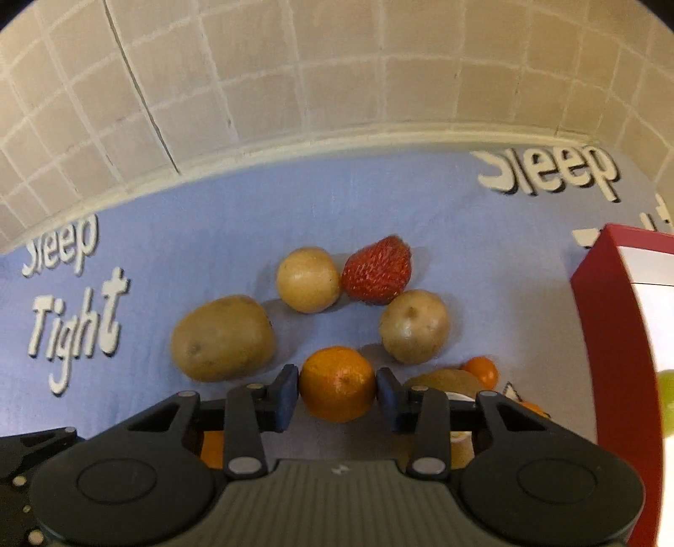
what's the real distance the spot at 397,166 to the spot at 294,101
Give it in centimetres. Around 11.4 centimetres, point to point.
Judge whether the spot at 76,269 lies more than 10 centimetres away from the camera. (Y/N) Y
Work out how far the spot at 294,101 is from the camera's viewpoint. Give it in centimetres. 24.7 centimetres.
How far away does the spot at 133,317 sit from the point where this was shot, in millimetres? 222 millimetres.
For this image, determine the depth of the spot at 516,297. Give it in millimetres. About 201 millimetres from the camera.
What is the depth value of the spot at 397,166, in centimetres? I'd say 26.9 centimetres.
